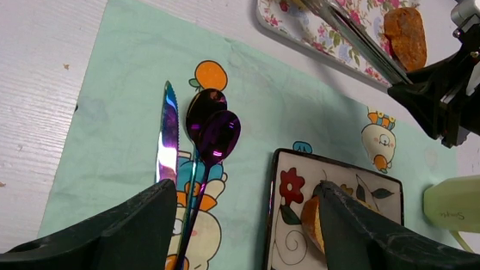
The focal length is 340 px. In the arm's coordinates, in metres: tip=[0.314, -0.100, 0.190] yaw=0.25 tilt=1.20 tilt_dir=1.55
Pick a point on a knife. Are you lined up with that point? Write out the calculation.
Knife: pixel (168, 138)
Where the gripper would land if lowered straight down: (141, 207)
Error right in the image ≈ 0.018 m
Error up in the image ≈ 0.063 m
Image right, in the arm's axes = (cos(yaw), sin(yaw)) = (cos(0.25), sin(0.25)) = (0.969, 0.247)
Image up, in the arm's axes = (-sin(yaw), cos(yaw)) = (-0.247, 0.969)
Move = error right × image right + error up × image up = 0.018 × (0.969, 0.247) + 0.063 × (-0.247, 0.969) = (0.002, 0.065) m
Target = tip + move = (0.314, -0.100) + (0.002, 0.065) = (0.316, -0.035) m
Length of the move = √(0.002² + 0.065²) = 0.065 m
Lined up (within 0.02 m)? 0.065 ≥ 0.02, so no
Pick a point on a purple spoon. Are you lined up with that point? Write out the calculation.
Purple spoon: pixel (219, 133)
Where the gripper would land if lowered straight down: (141, 207)
Error right in the image ≈ 0.058 m
Error up in the image ≈ 0.069 m
Image right, in the arm's axes = (cos(yaw), sin(yaw)) = (cos(0.25), sin(0.25)) = (0.969, 0.247)
Image up, in the arm's axes = (-sin(yaw), cos(yaw)) = (-0.247, 0.969)
Move = error right × image right + error up × image up = 0.058 × (0.969, 0.247) + 0.069 × (-0.247, 0.969) = (0.039, 0.081) m
Target = tip + move = (0.314, -0.100) + (0.039, 0.081) = (0.353, -0.019) m
Length of the move = √(0.039² + 0.081²) = 0.090 m
Lined up (within 0.02 m)? 0.090 ≥ 0.02, so no
